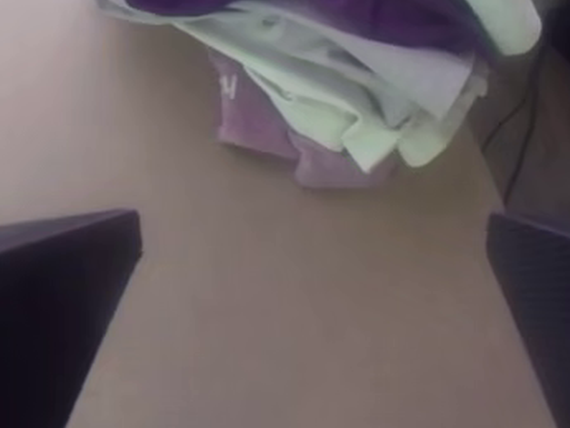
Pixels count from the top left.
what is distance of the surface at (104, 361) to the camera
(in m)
The camera is 0.335 m from the surface at (104, 361).
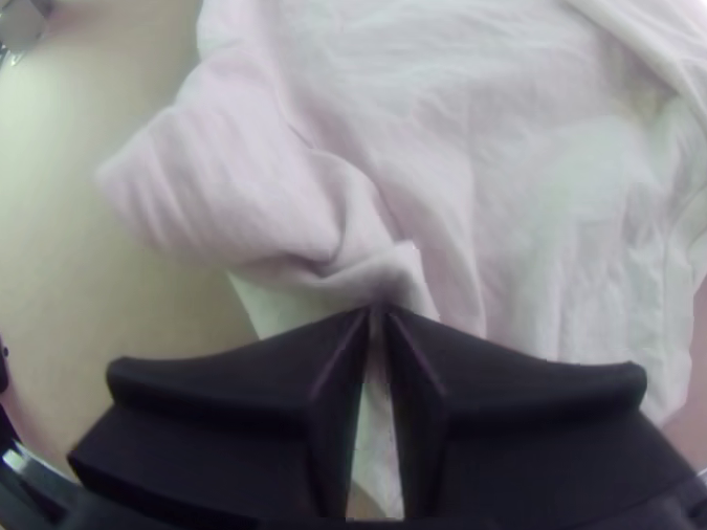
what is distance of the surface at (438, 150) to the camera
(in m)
The camera is 0.132 m from the surface at (438, 150).
